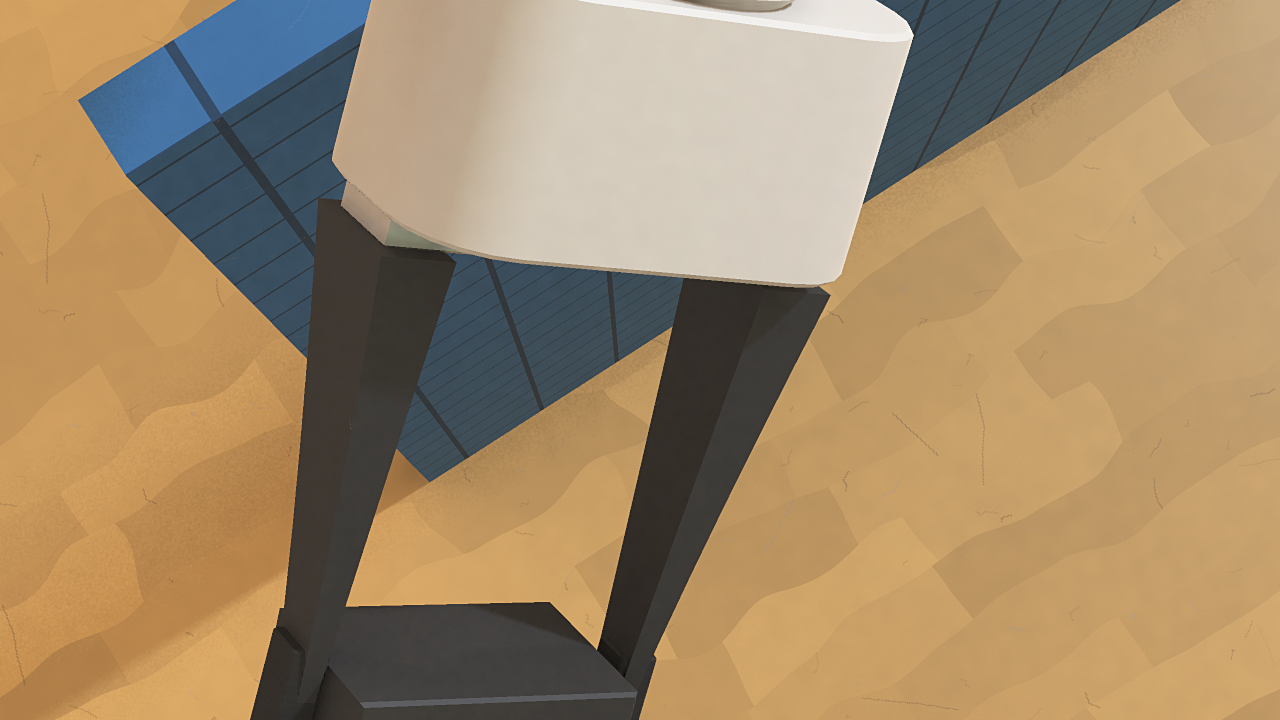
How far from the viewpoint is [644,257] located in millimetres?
646

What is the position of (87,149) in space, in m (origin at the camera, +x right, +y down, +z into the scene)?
(-0.290, -0.110, 1.844)

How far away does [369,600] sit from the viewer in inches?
71.68

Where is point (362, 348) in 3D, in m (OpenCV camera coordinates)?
(-0.051, -0.002, 0.647)

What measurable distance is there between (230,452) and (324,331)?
1178 millimetres

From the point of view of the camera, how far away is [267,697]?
26.88 inches

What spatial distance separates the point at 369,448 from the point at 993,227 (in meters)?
1.208

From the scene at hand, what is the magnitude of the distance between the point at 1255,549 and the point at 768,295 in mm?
1182

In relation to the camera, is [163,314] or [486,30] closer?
[486,30]

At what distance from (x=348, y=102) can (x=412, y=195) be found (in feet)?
0.105

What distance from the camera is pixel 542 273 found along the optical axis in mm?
1325

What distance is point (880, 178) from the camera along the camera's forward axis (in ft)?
5.803

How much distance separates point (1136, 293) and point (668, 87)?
1.229 metres

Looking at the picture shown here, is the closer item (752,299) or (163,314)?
(752,299)

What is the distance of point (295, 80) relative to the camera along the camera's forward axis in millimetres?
773

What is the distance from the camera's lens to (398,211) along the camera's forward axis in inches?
25.00

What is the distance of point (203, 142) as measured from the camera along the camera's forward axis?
30.53 inches

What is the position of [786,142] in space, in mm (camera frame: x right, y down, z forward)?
(27, -40, 650)

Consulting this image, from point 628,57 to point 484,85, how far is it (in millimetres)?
26

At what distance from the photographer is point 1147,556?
5.978 feet

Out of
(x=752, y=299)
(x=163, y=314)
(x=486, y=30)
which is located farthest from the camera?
(x=163, y=314)

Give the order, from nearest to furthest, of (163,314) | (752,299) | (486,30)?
(486,30)
(752,299)
(163,314)
